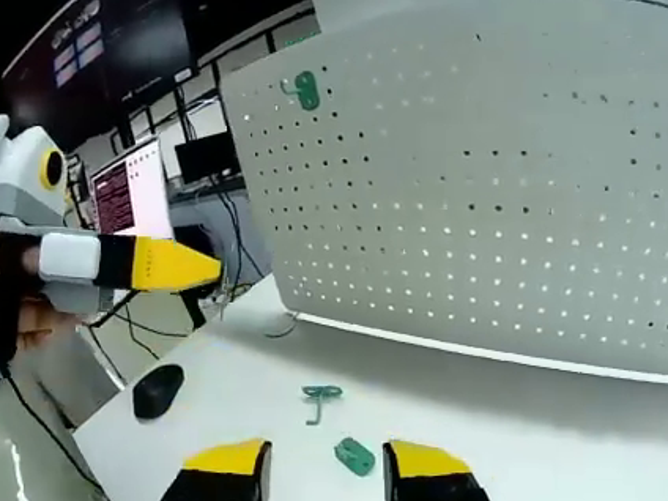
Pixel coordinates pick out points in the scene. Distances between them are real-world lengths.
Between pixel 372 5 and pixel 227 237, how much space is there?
2.330 m

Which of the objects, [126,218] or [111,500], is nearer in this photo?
[111,500]

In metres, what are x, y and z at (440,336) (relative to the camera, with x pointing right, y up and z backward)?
(0.128, -0.101, -0.375)

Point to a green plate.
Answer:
[304,92]

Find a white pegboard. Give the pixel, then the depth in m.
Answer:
(539, 199), 0.250 m

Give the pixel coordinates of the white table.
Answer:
(618, 482)

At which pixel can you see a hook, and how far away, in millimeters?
[320, 399], 342 millimeters

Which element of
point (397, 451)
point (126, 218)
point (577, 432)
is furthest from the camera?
point (126, 218)

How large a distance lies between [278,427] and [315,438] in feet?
0.156

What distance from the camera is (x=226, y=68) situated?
13.026 ft

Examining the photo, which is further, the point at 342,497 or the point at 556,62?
the point at 342,497

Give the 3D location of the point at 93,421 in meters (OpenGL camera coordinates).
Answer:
(-0.360, -0.245, -0.352)

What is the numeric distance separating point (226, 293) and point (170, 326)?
508 millimetres

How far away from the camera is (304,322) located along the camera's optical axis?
0.500 metres

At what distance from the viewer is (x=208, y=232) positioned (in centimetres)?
246.4

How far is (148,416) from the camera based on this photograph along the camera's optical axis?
1.142 feet

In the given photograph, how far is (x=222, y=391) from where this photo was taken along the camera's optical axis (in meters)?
0.386

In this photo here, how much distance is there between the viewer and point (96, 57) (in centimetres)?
44.8

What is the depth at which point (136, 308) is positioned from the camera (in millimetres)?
2673

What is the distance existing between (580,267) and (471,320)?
0.452 feet

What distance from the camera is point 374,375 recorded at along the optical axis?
1.195 ft
